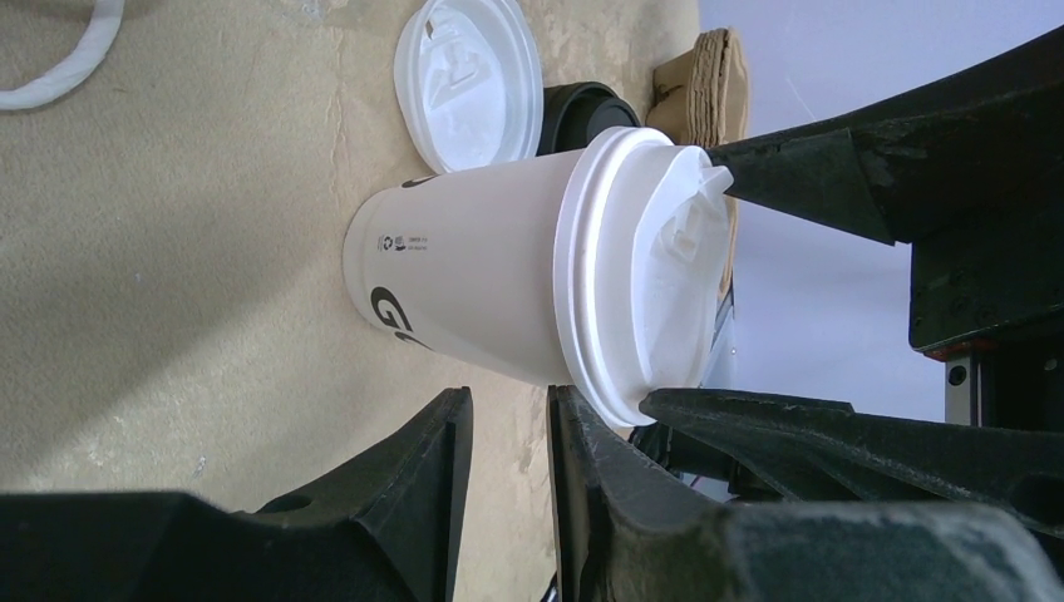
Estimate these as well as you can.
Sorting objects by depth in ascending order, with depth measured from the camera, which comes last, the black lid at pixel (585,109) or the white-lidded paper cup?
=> The black lid.
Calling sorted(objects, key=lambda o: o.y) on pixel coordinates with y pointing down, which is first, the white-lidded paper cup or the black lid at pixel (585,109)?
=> The black lid.
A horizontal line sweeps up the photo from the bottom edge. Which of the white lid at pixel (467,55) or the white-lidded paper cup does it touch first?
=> The white-lidded paper cup.
